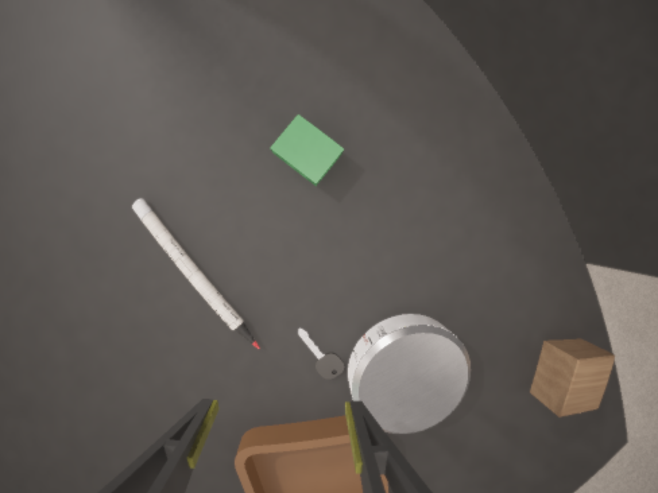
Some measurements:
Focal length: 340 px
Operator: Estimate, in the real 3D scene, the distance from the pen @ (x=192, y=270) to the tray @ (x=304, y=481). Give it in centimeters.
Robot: Roughly 20.4 cm.
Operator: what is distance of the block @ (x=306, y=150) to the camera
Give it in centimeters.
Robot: That's 21.1 cm.
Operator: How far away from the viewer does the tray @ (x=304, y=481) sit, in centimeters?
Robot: Roughly 24.8 cm.
